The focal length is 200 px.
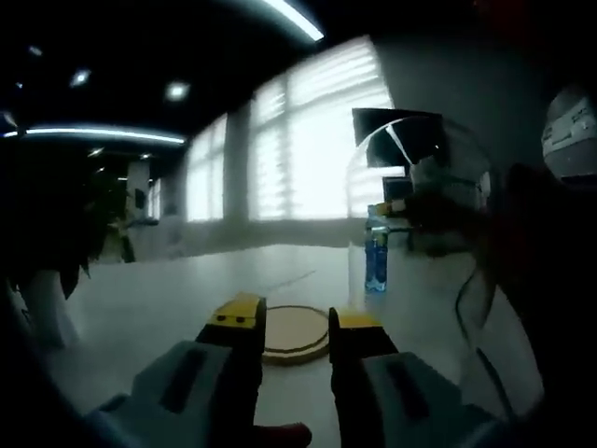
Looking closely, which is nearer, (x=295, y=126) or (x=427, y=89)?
(x=427, y=89)

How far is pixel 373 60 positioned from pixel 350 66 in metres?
0.272

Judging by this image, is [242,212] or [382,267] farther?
[242,212]

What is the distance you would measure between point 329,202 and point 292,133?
921 mm

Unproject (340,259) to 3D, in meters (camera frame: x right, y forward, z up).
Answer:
(0.165, 0.858, -0.186)

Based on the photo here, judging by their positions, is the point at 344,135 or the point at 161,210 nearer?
the point at 344,135

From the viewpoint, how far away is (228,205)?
106.74 inches

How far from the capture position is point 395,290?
16.72 inches

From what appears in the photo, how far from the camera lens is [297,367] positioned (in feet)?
0.642

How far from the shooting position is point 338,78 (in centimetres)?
167.1

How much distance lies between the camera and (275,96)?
7.318 ft

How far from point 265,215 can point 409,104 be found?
186.4 cm

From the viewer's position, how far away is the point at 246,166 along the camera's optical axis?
8.179 feet

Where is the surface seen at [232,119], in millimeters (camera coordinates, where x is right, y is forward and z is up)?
(-1157, 2816, 1619)

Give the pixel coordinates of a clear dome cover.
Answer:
(424,183)

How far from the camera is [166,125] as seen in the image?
290.2cm

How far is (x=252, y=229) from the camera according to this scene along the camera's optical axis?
2.365 m

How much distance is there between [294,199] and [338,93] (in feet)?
3.886
